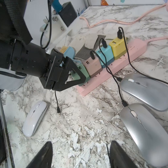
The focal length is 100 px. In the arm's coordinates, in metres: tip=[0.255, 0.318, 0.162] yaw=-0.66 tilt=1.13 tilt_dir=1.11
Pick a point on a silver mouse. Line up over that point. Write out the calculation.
Silver mouse: at (148, 137)
Going straight down, the gripper lands at: (107, 159)
Error right in the picture ≈ 0.084 m
Error up in the picture ≈ 0.030 m
Picture right, in the arm's axes = (cos(yaw), sin(yaw)) = (cos(-0.66), sin(-0.66)) = (0.790, -0.613)
Picture up, in the arm's axes = (-sin(yaw), cos(yaw)) = (0.613, 0.790)
Move = error right * picture right + error up * picture up = 0.084 * (0.790, -0.613) + 0.030 * (0.613, 0.790) = (0.085, -0.028) m
New position = tip + move = (0.255, 0.318) + (0.085, -0.028) = (0.340, 0.290) m
Length of the move = sqrt(0.085^2 + (-0.028)^2) = 0.089 m
Lined up before the move (within 0.02 m)? 0.089 >= 0.02, so no
